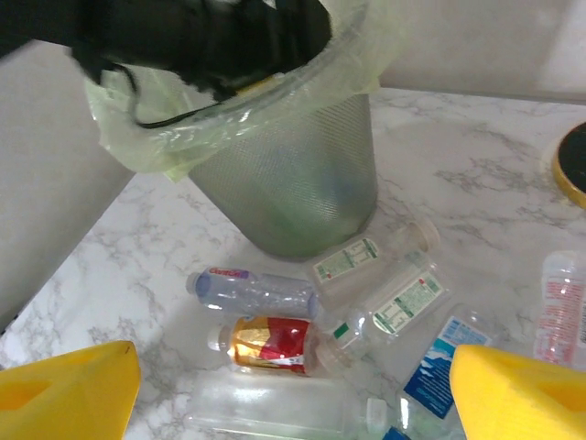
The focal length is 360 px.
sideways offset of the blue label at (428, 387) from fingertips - right 122 mm
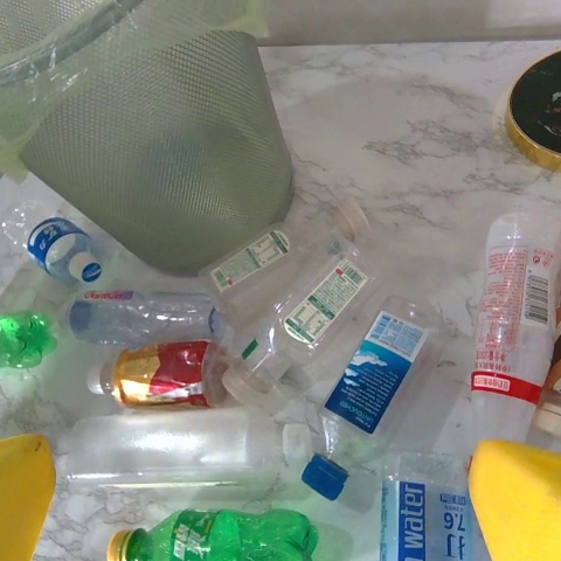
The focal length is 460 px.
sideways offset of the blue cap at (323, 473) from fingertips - right 44 mm
